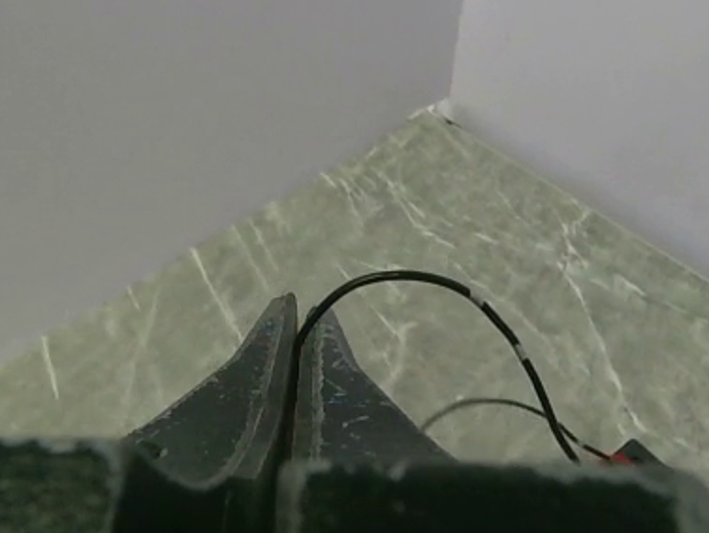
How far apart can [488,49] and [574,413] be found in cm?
40.3

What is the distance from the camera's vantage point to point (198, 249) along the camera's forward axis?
679mm

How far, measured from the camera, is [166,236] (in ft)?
2.127

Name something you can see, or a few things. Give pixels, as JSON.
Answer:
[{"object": "black strand", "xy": [397, 274]}]

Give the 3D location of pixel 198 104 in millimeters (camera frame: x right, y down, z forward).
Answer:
(-126, -131, 586)

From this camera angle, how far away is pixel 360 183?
75.1 cm

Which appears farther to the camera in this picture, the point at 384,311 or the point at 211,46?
the point at 384,311

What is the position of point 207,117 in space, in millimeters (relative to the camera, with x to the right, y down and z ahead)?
(-122, -123, 603)

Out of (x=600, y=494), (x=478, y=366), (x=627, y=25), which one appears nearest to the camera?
(x=600, y=494)

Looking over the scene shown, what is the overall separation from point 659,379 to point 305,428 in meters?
0.586

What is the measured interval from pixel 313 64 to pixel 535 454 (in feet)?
1.242

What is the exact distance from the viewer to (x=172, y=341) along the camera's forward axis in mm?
609

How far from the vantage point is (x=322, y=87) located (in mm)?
685

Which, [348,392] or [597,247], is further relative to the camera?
[597,247]

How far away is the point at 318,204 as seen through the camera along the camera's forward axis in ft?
2.389

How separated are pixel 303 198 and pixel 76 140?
25.9cm

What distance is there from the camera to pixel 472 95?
2.734ft

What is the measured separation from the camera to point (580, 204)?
74.8 centimetres
